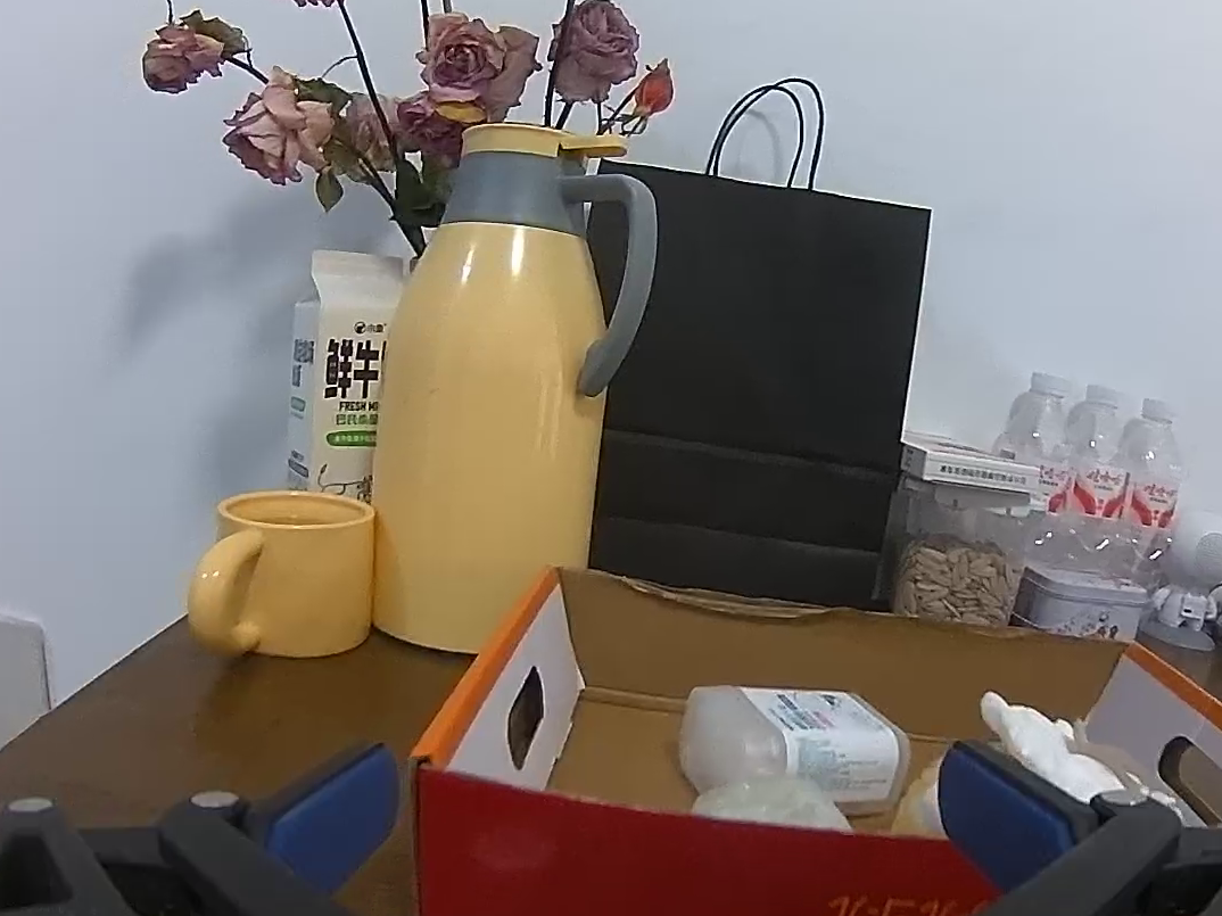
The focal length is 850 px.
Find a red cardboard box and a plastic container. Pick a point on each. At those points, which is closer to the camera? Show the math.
Red cardboard box: at (564, 853), depth ≈ 21.9 cm
Plastic container: at (831, 741), depth ≈ 34.1 cm
Compare the depths: 21.9 < 34.1
Answer: red cardboard box
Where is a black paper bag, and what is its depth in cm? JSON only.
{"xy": [754, 402], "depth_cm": 61.9}
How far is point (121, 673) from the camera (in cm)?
38.1
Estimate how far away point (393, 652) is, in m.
0.477
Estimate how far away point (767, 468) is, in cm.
62.5
